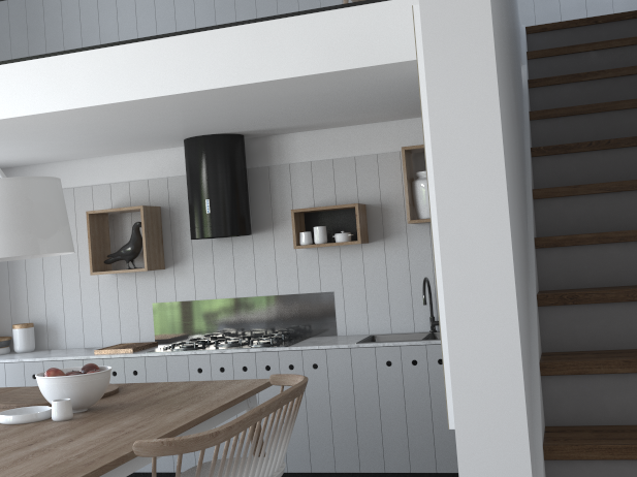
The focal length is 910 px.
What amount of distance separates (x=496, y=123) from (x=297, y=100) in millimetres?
2738

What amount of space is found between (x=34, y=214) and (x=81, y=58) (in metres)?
1.55

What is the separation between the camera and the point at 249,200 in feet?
20.8

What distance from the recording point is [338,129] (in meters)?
6.17

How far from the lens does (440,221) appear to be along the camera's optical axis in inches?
91.7

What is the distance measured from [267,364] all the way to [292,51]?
221cm

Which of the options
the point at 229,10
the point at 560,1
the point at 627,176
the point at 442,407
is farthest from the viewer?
the point at 560,1

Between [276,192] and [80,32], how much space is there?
2.04 metres

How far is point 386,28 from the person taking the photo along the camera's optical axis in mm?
4151

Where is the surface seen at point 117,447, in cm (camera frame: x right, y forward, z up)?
(-65, 292, -67)

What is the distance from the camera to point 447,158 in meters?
2.32

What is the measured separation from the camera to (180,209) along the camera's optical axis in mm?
6460

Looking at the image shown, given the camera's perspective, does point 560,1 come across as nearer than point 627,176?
No

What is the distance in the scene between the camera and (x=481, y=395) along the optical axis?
231 centimetres

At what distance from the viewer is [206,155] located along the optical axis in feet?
19.6

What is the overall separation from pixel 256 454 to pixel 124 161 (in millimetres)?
3736

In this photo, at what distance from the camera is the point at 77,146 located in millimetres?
5957

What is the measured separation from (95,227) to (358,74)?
2.80 m

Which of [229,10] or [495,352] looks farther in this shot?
[229,10]

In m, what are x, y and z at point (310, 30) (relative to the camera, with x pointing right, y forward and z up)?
(-0.04, 4.24, 0.97)

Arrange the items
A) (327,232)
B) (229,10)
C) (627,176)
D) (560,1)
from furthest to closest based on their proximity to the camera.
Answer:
(327,232)
(560,1)
(229,10)
(627,176)

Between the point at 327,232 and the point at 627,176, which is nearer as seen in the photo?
the point at 627,176

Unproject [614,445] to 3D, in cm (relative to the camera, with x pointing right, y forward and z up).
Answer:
(79, 250, -55)
